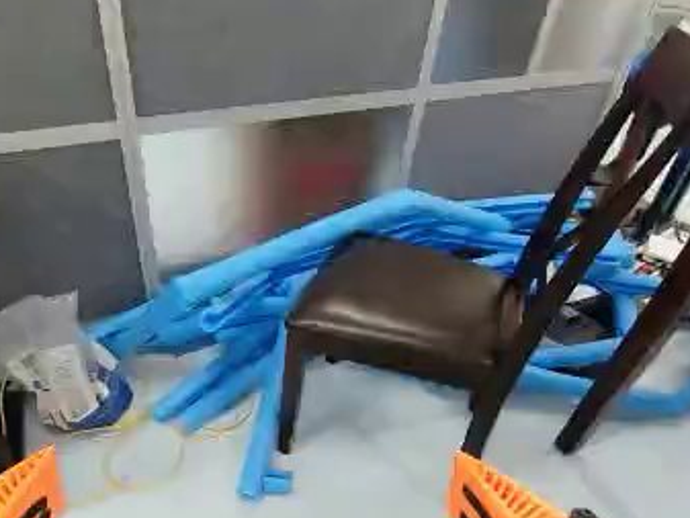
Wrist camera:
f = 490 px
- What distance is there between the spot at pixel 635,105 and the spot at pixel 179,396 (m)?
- It's about 1.112 metres.
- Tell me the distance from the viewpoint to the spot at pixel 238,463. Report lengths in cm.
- 112.4 centimetres, roughly.
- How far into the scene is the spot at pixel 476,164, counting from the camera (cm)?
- 189.5 centimetres from the camera.
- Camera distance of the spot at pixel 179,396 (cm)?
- I'd say 121.8 centimetres.
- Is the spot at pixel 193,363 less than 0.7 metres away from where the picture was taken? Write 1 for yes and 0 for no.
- 0
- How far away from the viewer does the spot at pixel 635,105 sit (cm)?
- I'd estimate 95.3 centimetres.
